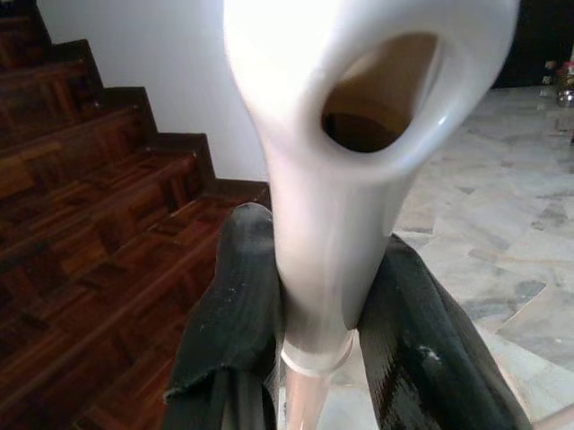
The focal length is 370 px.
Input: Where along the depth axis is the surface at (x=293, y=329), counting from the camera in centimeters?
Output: 8.1 centimetres
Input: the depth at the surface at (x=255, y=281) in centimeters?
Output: 6.6 centimetres
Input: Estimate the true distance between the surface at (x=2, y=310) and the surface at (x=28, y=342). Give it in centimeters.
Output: 11.1 centimetres
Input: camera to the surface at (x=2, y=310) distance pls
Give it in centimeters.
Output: 83.1 centimetres
